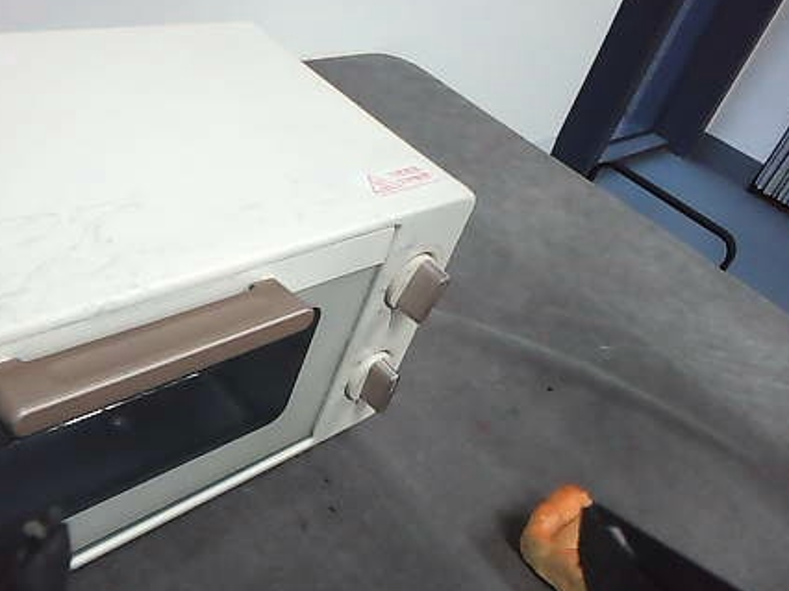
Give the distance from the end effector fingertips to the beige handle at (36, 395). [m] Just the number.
0.183

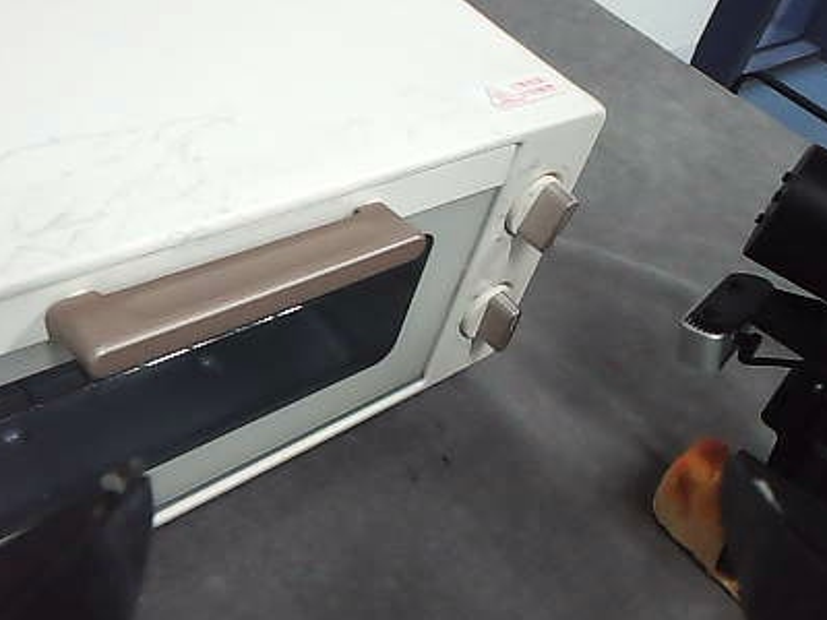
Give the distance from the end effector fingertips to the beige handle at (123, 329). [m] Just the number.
0.184

